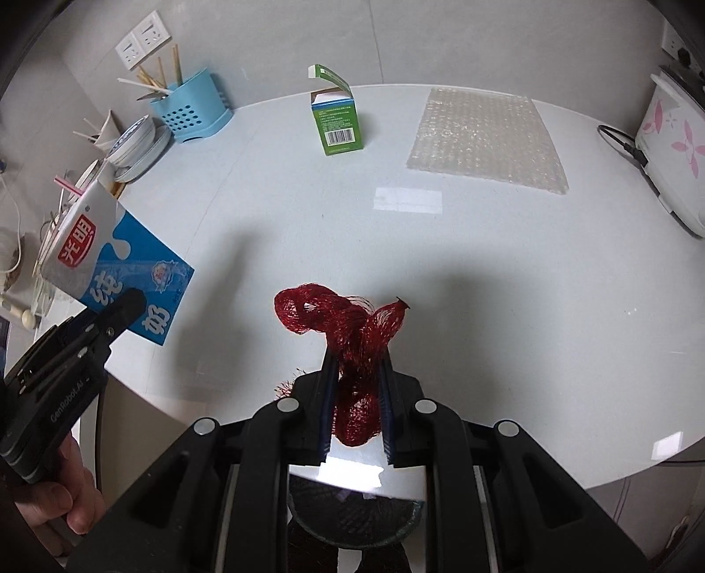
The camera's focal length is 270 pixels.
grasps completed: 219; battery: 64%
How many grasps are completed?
219 grasps have been completed.
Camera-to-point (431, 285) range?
21.8 centimetres
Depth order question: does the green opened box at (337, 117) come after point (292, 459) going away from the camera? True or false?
true
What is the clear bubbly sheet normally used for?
It is normally used to cushion and protect fragile items during packing or shipping.
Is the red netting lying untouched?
No, a gripper is holding it.
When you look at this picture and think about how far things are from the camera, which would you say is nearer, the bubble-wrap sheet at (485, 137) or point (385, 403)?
point (385, 403)
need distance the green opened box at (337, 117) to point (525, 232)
23.0 centimetres
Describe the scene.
A black gripper holds a bundle of red netting over a white countertop, while another gripper on the left holds a blue and white carton with a straw. A small green box and a sheet of bubble wrap lie toward the back of the counter. Dishes and a blue holder with utensils stand at the left, and a white appliance with pink flowers is at the right.
